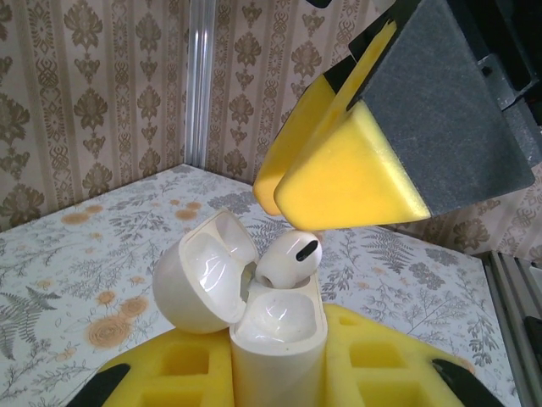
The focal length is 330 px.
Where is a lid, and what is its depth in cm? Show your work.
Position in the image: (204, 273)
Edge pixels: (181, 240), (239, 320)
Apparent size = √((239 − 181)² + (320 − 240)²) = 99 px
Physical size ≈ 2.1 cm
Distance from the camera = focal length × physical size / apparent size = 330 × 2.1 / 99 = 7.0 cm
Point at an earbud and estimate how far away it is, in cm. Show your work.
Position in the image: (292, 258)
Edge pixels: (260, 282), (318, 239)
Apparent size = √((318 − 260)² + (282 − 239)²) = 72 px
Physical size ≈ 2.0 cm
Distance from the camera = focal length × physical size / apparent size = 330 × 2.0 / 72 = 9.2 cm
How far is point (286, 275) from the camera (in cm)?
9.2
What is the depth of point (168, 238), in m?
0.538
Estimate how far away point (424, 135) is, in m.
0.081
